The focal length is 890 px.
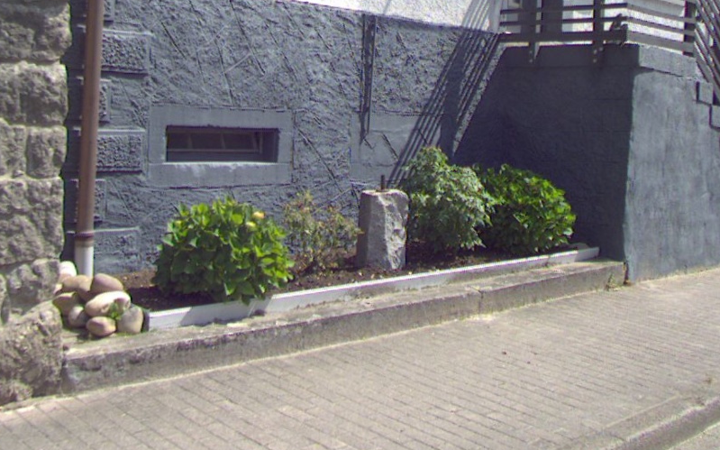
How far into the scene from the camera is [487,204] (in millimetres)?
6928

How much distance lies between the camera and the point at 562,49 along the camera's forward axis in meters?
7.74

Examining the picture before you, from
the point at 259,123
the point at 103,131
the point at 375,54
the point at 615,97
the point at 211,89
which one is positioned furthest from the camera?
the point at 615,97

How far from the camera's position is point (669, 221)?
782 cm

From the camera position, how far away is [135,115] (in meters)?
5.49

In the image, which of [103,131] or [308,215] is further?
[308,215]

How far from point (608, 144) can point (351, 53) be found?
2.30m

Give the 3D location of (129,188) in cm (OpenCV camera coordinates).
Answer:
(-145, -21, 553)

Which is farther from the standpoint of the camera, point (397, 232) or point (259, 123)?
point (397, 232)

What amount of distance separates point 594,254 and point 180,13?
12.5 feet

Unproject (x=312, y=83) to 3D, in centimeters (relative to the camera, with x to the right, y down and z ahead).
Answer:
(-35, -99, 645)

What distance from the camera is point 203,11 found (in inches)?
226

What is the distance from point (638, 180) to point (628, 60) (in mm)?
924

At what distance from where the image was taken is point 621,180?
24.5 ft

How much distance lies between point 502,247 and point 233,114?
237 centimetres

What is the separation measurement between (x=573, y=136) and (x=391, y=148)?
165 centimetres

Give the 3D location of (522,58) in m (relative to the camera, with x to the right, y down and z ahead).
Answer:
(1.42, -1.43, 8.00)

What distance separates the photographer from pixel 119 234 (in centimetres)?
551

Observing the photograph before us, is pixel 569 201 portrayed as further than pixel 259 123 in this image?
Yes

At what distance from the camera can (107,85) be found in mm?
5309

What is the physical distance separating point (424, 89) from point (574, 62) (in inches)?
52.6

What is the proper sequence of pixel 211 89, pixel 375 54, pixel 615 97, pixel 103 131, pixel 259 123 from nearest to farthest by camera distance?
pixel 103 131, pixel 211 89, pixel 259 123, pixel 375 54, pixel 615 97

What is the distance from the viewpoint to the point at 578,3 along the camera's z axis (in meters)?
8.94
